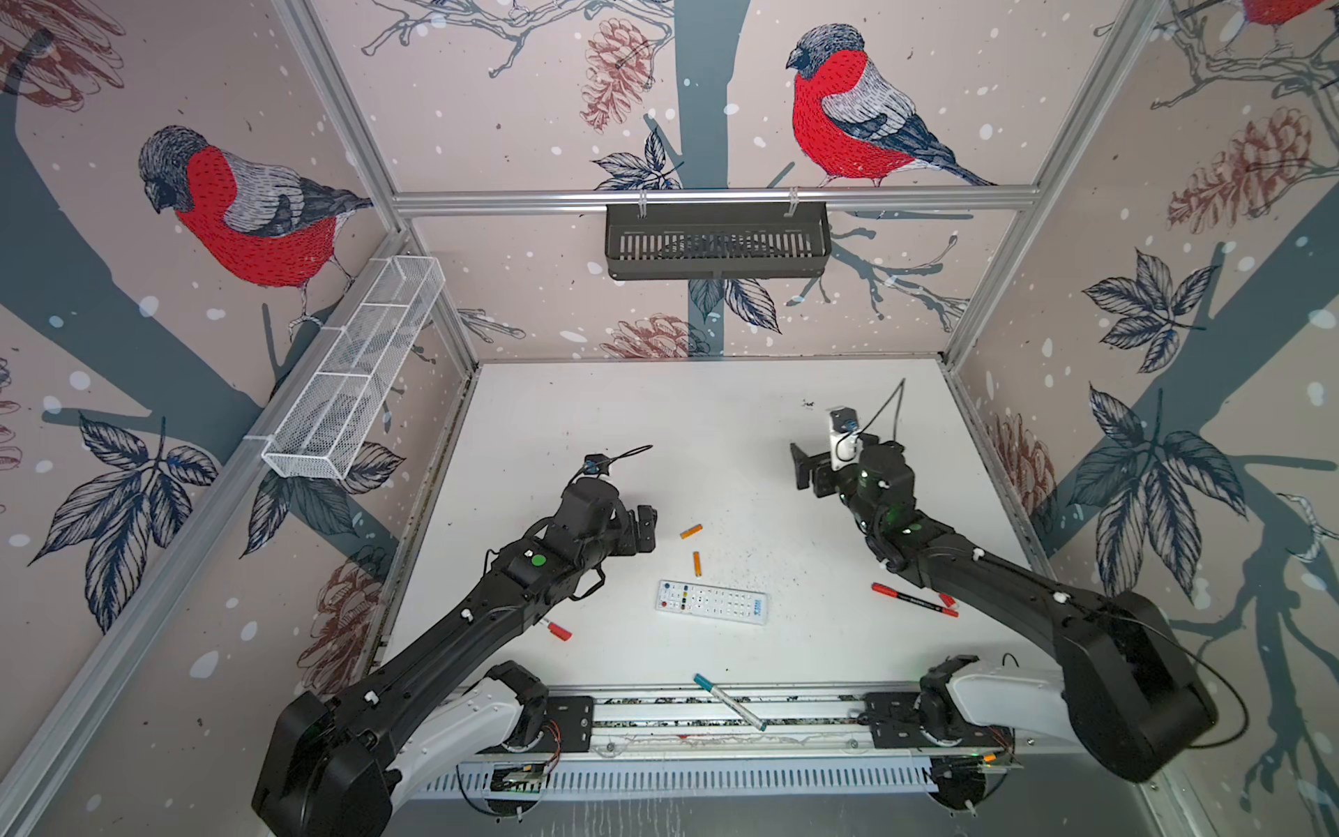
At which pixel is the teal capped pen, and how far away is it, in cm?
(697, 678), 78.7 cm
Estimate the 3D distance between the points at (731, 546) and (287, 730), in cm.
66.7
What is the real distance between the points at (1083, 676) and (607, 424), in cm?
87.7
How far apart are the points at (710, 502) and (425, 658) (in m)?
0.62
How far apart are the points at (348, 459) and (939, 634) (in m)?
0.94
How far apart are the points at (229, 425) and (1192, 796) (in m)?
1.38
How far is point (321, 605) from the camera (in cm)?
79.7
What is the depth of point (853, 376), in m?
1.24
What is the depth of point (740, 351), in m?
1.28
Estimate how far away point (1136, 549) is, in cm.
75.3
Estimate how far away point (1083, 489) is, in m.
0.85
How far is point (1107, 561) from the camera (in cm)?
80.9
